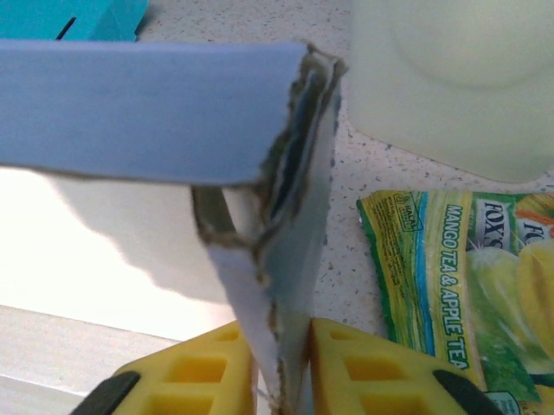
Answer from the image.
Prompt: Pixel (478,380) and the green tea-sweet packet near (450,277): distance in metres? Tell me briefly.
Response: Somewhere around 0.037 m.

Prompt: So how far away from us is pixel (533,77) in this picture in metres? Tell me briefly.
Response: Approximately 0.135 m.

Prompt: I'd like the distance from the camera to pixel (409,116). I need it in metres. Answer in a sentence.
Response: The camera is 0.181 m from pixel (409,116).

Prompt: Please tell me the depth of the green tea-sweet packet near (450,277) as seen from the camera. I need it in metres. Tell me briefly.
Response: Around 0.130 m.

